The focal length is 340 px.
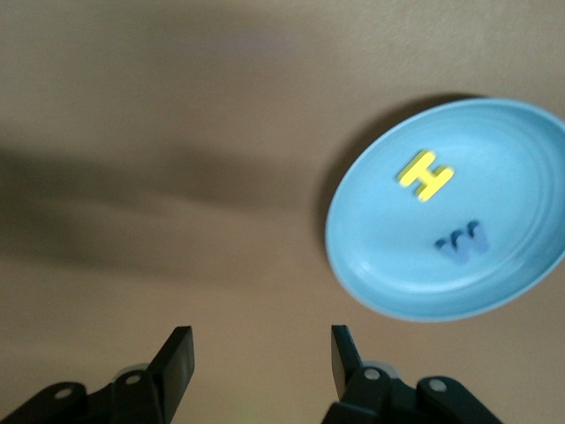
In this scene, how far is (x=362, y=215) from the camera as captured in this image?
0.915ft

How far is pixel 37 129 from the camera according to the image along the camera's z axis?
25.8 cm

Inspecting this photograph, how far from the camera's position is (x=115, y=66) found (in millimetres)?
235

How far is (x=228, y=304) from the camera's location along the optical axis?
339 mm

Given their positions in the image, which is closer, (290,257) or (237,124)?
(237,124)

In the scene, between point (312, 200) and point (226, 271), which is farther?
point (226, 271)

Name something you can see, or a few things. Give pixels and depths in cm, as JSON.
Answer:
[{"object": "round medium-blue plate", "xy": [370, 265], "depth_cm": 30.2}]

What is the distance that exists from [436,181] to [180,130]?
0.196 m

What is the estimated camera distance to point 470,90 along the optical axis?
0.236 meters

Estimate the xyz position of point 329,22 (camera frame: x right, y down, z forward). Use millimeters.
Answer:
(29, -123, 219)

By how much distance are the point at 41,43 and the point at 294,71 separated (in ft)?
0.565

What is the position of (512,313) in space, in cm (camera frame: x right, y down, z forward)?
(22.6, 9.9, 33.5)

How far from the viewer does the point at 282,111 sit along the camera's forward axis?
9.72 inches

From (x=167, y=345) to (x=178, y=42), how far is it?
192 mm

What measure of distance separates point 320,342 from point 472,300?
155 mm

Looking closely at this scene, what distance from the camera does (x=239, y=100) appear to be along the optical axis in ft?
0.801

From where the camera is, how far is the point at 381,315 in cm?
34.1

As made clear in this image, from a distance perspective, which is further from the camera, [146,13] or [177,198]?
[177,198]
